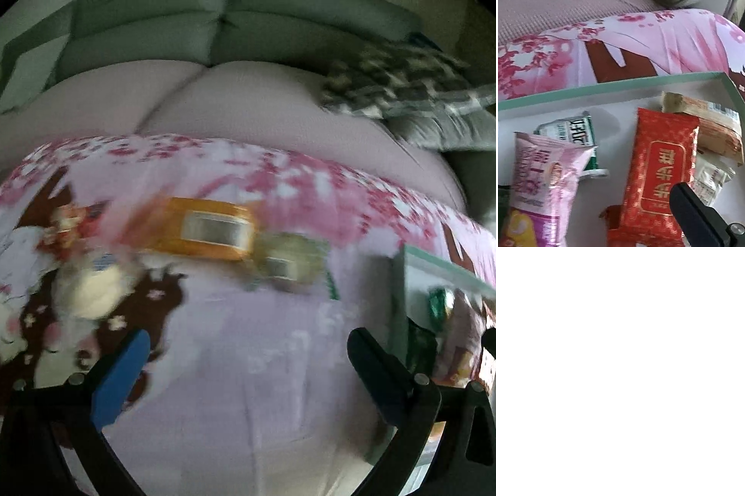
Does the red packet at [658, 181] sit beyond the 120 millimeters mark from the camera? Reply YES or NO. YES
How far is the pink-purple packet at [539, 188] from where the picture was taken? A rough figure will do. Close to 126 millimeters.
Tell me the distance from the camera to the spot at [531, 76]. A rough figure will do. Estimated at 256 millimeters.
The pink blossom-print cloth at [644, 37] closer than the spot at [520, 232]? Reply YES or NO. NO
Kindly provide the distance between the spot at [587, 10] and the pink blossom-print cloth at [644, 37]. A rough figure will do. Just about 127 millimeters.
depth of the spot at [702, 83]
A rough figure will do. Estimated at 257 millimeters.
